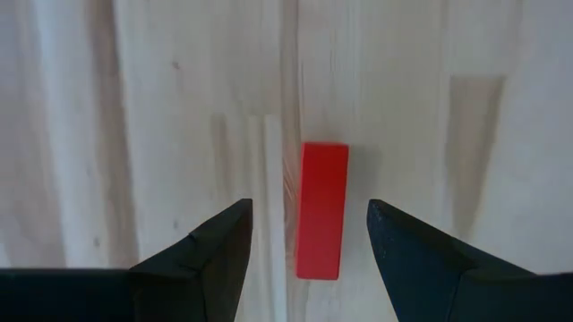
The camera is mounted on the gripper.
> Determine the physical width of the red bar. Measure in meters. Number only.
0.022
> real length of the red bar? Measure in meters. Number only.
0.069
> So how far away from us is the red bar in this picture? Measure in meters. Number only.
0.141
